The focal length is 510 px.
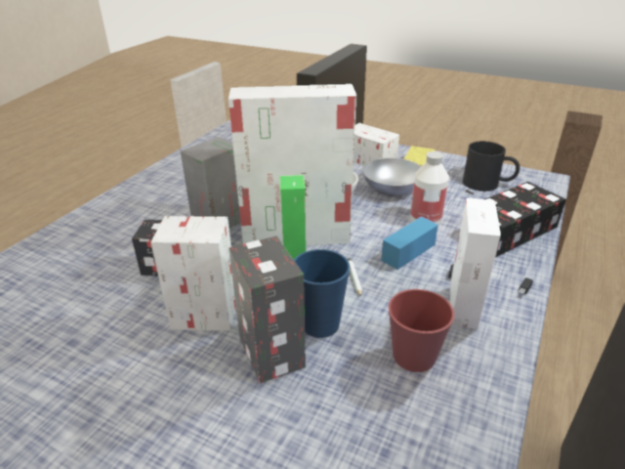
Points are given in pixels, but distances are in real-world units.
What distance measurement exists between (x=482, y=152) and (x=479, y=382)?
24.60 inches

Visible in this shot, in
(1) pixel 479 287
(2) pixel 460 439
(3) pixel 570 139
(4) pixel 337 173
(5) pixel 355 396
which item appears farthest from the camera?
(3) pixel 570 139

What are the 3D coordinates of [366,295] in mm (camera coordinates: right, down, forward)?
(89, 100, 829)

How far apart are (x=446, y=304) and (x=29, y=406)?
0.562 metres

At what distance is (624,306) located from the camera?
1270 mm

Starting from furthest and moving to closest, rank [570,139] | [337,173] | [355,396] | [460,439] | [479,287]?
[570,139] > [337,173] > [479,287] > [355,396] > [460,439]

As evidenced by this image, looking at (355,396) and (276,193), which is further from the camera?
(276,193)

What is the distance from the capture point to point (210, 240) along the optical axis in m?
0.678

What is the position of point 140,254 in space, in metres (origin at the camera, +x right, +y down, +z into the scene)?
(-0.290, 0.034, 0.851)

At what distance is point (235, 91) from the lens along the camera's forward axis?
0.814 metres

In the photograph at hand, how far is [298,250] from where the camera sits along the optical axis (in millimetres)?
803

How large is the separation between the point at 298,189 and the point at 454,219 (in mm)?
418

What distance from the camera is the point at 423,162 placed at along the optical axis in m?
1.152

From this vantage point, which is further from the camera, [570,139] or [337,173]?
[570,139]

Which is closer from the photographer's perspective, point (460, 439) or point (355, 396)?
point (460, 439)

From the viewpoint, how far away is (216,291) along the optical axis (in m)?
0.721

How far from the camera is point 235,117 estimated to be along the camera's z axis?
80.3 cm

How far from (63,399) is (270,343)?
28.2cm

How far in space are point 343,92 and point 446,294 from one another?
0.368 m

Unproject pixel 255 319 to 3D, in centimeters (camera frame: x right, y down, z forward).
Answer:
(-7.0, 10.3, 61.5)

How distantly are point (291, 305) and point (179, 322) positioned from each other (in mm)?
221

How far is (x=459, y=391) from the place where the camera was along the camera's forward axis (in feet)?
2.190

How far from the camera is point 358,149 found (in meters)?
1.212
